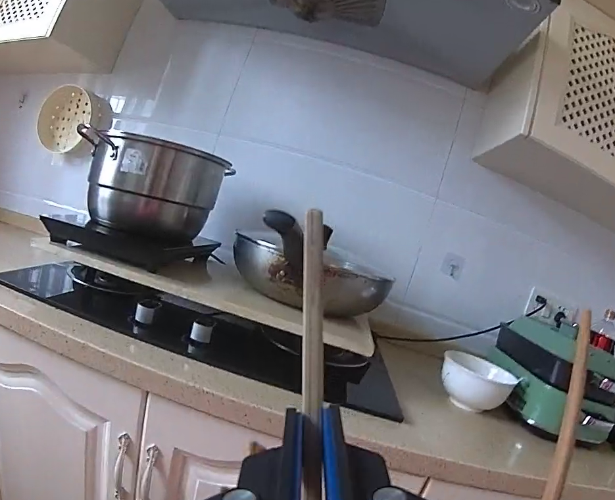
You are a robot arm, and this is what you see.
The large steel pot @ (152, 186) appears at a camera distance of 69 centimeters.
The black cooktop @ (199, 331) sits 59 centimeters from the camera.
Of the pair the chopstick @ (311, 338) and the lidded wok @ (354, 291), the one farther out is the lidded wok.
When the green appliance @ (555, 377) and point (183, 460) are compared by camera distance, the farther is the green appliance @ (555, 377).
Relative to the camera, the white bowl @ (475, 381) sits at a depth of 63 centimeters.
From the lens, point (446, 178) is about 101 centimeters away.
